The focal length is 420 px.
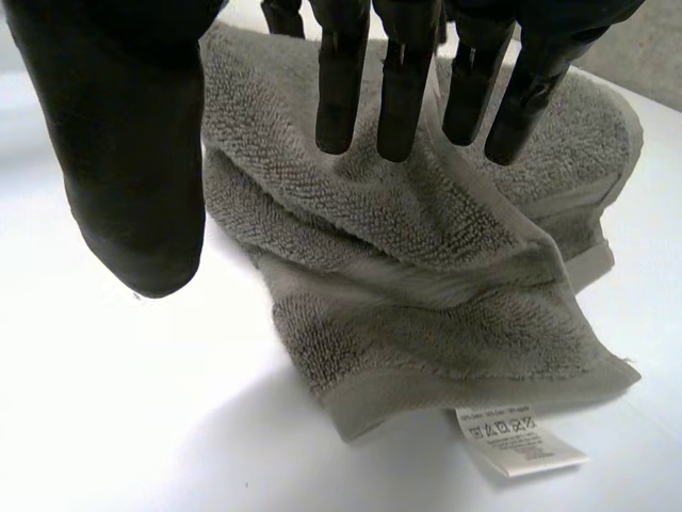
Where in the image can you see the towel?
[426,268]

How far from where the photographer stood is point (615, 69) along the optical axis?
0.62m

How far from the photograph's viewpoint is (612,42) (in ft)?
2.00

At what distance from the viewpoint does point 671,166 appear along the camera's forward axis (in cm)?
48.5

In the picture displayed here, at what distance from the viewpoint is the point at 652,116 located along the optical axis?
558mm

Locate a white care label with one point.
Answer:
(517,437)

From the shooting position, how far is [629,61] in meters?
0.60
